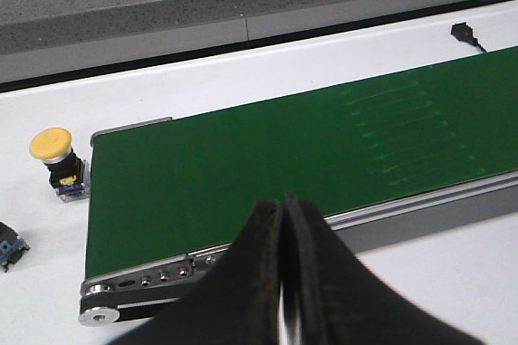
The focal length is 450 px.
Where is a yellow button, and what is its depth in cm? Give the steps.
Pixel: (51, 143)
Endpoints: (30, 143), (70, 143)
Size in the image = 70 - 30 = 40 px
Actual size ≈ 3.8 cm
Distance = focal length × actual size / size in the image = 450 × 3.8 / 40 = 42.8 cm
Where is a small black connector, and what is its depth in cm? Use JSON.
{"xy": [462, 30], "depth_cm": 61.3}
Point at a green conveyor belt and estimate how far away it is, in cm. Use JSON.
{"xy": [177, 184], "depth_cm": 38.9}
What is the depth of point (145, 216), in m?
0.367
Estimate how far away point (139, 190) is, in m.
0.386
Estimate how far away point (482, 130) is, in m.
0.411
